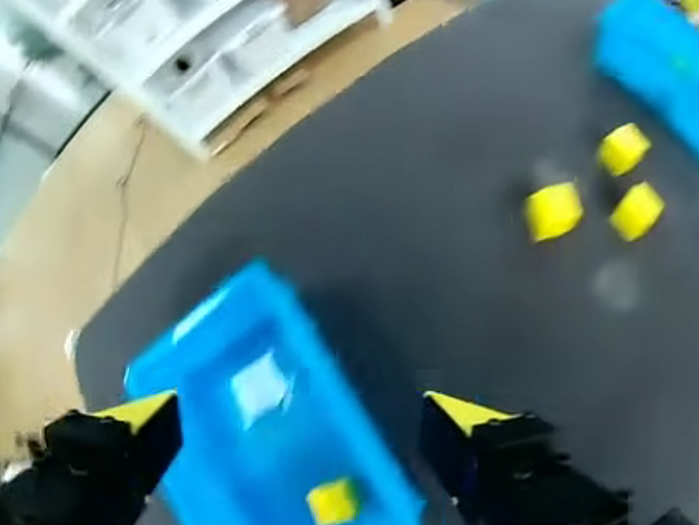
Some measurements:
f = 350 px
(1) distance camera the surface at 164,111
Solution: around 116 centimeters
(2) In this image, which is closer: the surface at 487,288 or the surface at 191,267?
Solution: the surface at 487,288
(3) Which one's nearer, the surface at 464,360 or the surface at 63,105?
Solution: the surface at 464,360
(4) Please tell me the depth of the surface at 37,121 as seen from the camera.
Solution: around 181 centimeters
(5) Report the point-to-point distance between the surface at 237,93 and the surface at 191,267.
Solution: around 122 centimeters
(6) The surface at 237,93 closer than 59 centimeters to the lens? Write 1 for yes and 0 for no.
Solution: 0
